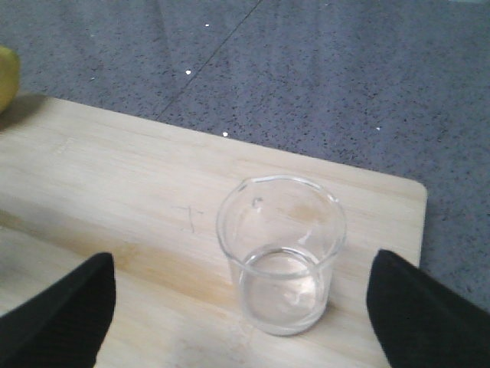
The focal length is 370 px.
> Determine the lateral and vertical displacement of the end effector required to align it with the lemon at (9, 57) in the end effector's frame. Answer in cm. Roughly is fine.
17 cm left, 5 cm up
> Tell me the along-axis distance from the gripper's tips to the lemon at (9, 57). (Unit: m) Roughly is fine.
Around 0.19 m
